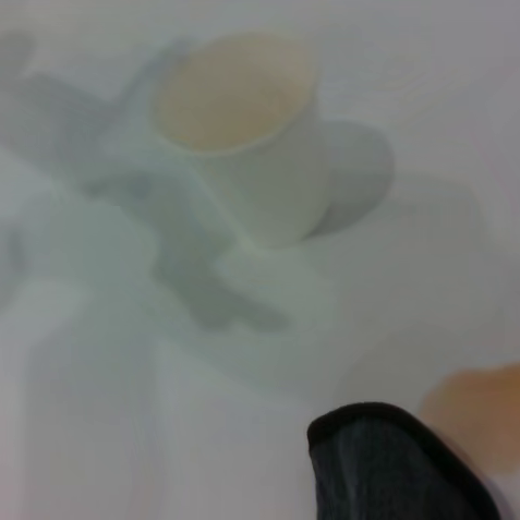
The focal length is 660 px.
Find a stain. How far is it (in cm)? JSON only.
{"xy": [481, 410], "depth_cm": 26.0}
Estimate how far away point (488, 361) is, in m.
0.27
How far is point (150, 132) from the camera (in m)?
0.42
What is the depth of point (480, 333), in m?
0.28
